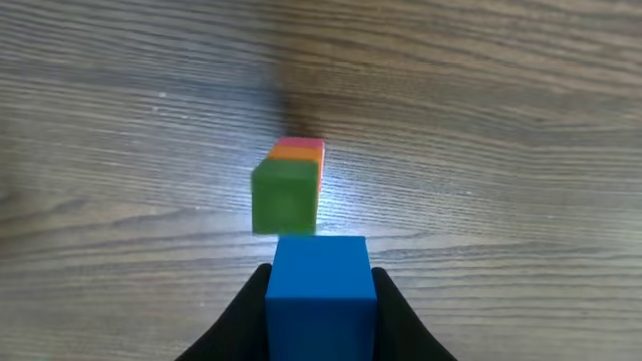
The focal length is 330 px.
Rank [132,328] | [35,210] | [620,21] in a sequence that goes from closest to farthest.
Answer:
[620,21] → [35,210] → [132,328]

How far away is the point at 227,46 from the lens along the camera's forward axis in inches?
8.23

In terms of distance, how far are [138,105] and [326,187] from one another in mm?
138

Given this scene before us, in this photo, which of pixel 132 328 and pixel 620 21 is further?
pixel 132 328

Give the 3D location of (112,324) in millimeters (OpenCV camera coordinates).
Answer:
(-169, 115, 266)

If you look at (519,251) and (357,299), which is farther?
(519,251)

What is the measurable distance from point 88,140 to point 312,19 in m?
0.172

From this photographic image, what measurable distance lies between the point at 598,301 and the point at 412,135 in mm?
210

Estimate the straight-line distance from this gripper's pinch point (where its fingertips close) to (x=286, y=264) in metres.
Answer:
0.021

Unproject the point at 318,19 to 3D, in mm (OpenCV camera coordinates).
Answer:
(-1, -103, 205)

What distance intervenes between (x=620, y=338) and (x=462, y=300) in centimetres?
14.1

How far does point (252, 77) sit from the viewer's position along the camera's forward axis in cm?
21.4

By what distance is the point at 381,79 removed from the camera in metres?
0.215

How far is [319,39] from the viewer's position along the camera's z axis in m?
0.208

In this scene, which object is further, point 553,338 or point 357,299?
point 553,338

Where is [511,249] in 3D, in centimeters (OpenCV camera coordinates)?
(14.7, 5.0, 25.0)

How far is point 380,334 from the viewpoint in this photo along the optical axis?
0.069 meters

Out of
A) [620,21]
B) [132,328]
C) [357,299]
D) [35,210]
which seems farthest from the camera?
[132,328]

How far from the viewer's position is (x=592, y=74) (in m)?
0.216

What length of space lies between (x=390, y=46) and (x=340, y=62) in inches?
1.31

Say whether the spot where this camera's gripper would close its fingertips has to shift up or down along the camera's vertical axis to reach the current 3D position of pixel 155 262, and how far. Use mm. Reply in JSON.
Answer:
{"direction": "down", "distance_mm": 30}

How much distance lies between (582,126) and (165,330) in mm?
350

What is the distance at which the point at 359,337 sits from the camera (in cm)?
6.6

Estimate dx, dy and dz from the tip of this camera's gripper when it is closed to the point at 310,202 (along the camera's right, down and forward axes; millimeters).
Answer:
(-4, -23, 32)

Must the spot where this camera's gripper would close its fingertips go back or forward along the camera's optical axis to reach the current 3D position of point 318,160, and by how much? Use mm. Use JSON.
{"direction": "forward", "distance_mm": 50}

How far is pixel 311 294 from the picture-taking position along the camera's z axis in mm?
73

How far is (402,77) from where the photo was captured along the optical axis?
214 mm
